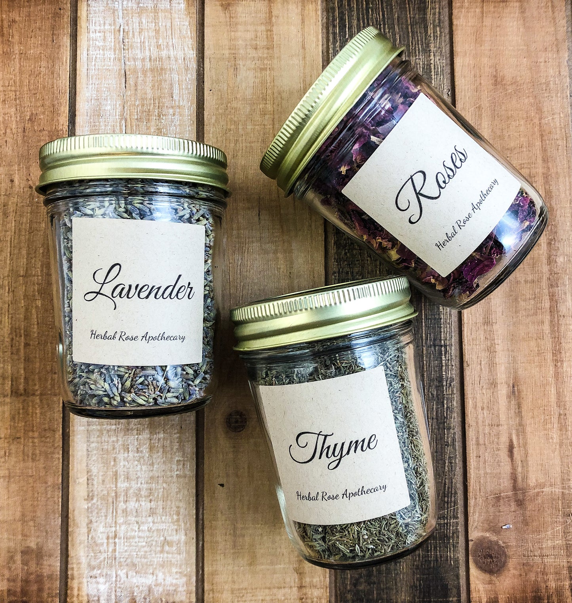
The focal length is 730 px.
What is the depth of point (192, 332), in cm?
29.3
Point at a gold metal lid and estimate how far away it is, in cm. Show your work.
Location: (131, 159)
Edge pixels: (41, 157), (225, 161)
Size in pixels = sqrt((225 - 41)^2 + (161 - 157)^2) = 184 px
Real size ≈ 7.1 cm
Distance from the camera = focal length * real size / size in pixels = 730 * 7.1 / 184 = 28.2 cm
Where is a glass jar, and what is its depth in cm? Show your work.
Location: (342, 419)
Edge pixels: (318, 289), (371, 563)
Size in pixels = sqrt((371 - 318)^2 + (563 - 289)^2) = 279 px
Real size ≈ 10.8 cm
Distance from the camera = focal length * real size / size in pixels = 730 * 10.8 / 279 = 28.3 cm
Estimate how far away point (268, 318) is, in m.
0.284
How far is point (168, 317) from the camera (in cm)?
28.7
